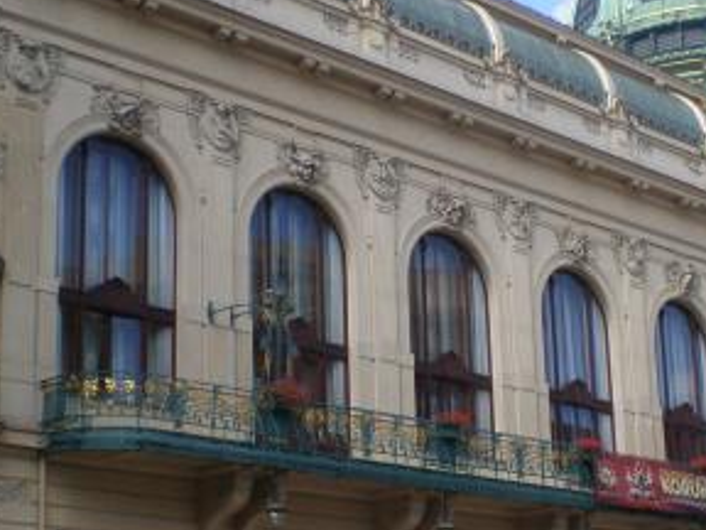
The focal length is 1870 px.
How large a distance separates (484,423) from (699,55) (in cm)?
2607

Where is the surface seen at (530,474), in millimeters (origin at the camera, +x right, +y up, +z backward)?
(3653, -4315, -38172)

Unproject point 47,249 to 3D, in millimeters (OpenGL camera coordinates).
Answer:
(-5034, 258, -31304)

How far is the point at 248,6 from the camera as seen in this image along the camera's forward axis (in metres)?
36.0

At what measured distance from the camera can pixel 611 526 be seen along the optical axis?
135 ft

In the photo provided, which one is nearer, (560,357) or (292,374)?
(292,374)

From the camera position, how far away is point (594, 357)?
43.3 metres

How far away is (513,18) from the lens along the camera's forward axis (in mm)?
45239

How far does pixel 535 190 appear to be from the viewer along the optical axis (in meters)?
42.2

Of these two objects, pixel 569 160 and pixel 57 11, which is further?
pixel 569 160

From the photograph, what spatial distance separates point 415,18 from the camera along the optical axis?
40259mm

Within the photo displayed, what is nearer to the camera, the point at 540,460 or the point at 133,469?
the point at 133,469

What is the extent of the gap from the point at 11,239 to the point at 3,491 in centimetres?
413

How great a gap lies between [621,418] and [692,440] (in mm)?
3342

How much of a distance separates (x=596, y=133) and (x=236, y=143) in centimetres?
1249

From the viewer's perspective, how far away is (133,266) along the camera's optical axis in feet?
109

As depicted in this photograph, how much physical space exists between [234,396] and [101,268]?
320 cm

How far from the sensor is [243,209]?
35.1 metres

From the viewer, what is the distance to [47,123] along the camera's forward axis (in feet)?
105

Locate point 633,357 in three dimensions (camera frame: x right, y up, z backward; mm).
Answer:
(6635, -2172, -43789)

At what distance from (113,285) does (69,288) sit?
3.25 ft
